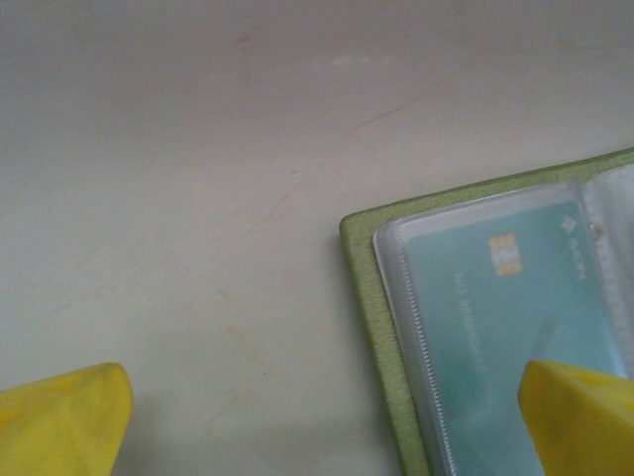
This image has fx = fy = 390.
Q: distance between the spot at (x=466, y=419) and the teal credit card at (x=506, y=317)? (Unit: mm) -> 31 millimeters
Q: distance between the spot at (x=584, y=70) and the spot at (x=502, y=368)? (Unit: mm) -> 102 millimeters
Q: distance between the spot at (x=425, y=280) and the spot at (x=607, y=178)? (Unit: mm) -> 69 millimeters
